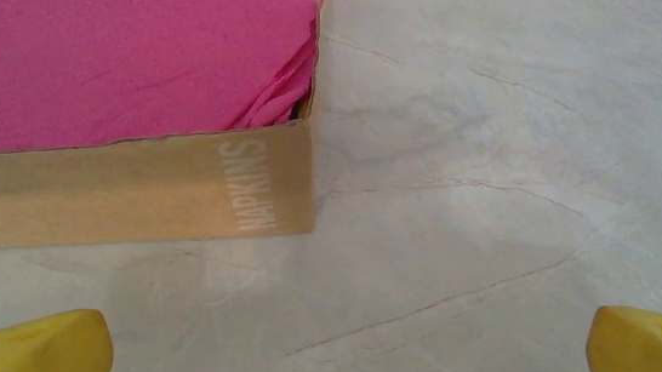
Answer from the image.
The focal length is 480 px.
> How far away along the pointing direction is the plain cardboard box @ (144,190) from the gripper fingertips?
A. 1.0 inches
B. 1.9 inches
B.
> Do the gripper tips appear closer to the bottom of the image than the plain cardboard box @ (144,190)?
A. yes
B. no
A.
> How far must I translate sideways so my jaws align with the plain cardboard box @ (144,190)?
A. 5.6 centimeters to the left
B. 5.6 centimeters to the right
A.
